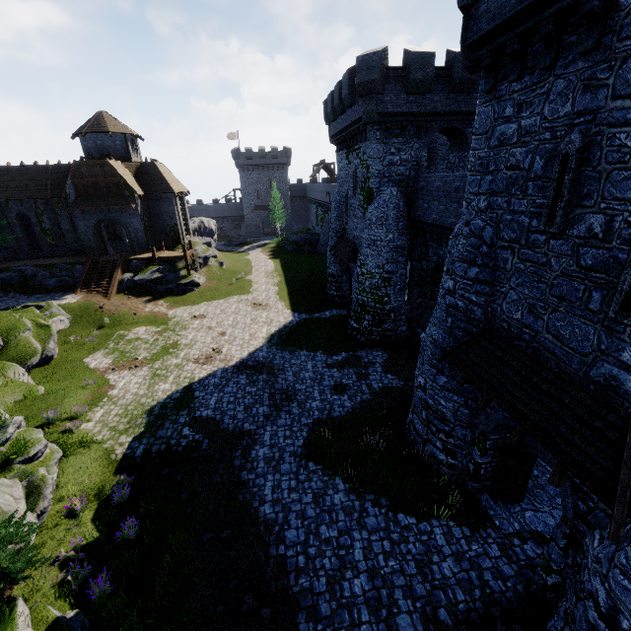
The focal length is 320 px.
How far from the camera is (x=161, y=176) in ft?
113

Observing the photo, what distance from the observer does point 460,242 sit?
10.4m

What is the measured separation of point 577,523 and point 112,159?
4206cm

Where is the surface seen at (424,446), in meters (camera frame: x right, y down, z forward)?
(4.51, 5.41, 13.07)

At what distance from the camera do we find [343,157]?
25.5 m

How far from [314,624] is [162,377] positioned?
14677 mm

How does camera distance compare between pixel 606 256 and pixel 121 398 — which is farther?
pixel 121 398

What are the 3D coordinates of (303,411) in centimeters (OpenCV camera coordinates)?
(-64, 496, 1628)

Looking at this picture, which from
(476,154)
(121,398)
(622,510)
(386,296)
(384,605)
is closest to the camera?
(622,510)

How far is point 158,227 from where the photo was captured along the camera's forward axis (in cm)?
3597

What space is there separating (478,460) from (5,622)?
524 inches

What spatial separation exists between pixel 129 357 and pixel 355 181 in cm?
1988

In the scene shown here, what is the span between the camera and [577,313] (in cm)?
713

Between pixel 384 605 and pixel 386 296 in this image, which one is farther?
pixel 386 296

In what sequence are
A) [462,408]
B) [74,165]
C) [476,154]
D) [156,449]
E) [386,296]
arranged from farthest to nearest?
[74,165] → [386,296] → [156,449] → [462,408] → [476,154]

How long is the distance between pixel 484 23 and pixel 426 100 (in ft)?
35.8

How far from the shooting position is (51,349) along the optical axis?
68.7 ft

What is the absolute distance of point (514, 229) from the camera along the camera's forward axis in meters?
8.71

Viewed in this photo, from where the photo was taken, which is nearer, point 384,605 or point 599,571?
point 599,571

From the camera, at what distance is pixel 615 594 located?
5.92 m

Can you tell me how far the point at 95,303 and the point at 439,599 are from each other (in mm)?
30426

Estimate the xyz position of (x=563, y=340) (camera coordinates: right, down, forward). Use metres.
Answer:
(5.93, 0.60, 7.54)

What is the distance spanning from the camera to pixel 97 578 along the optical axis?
925cm
